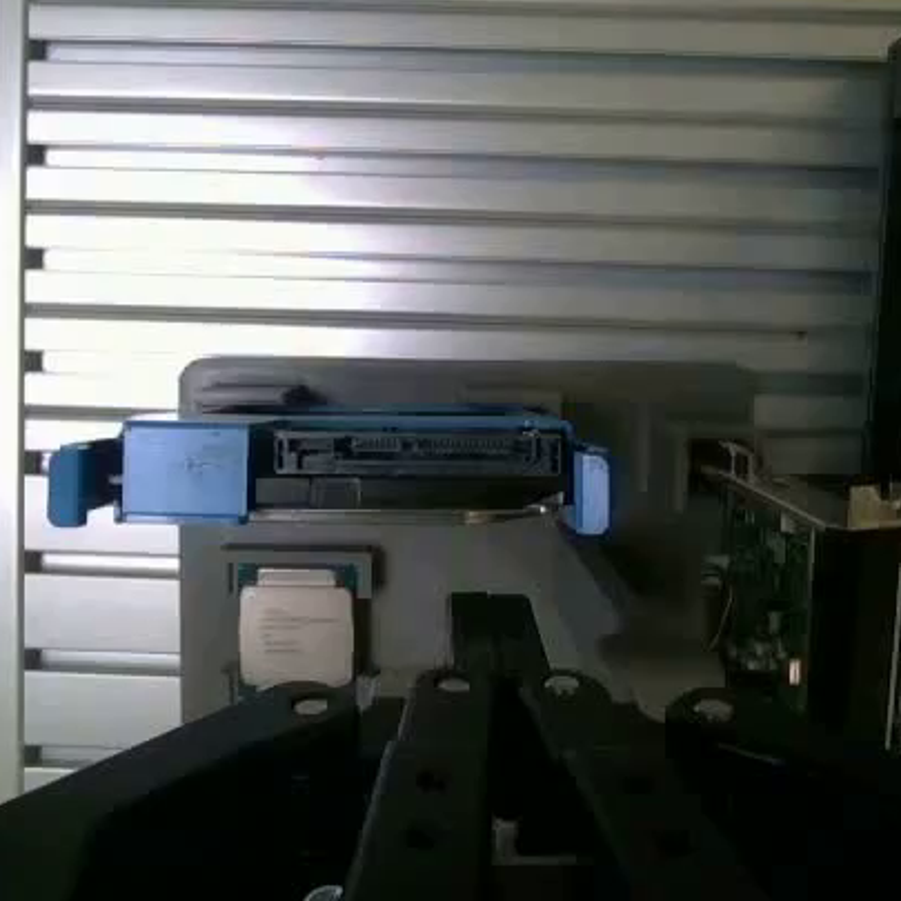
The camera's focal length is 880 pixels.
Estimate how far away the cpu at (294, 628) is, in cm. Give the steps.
True size ≈ 4.3 cm
Edge pixels: (239, 628), (354, 628)
Size in the image = 354 − 239 = 115 px
Distance = focal length × true size ÷ size in the image = 880 × 4.3 ÷ 115 = 32.9 cm
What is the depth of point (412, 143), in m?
0.33
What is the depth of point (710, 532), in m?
0.32
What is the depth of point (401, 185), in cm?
33.4
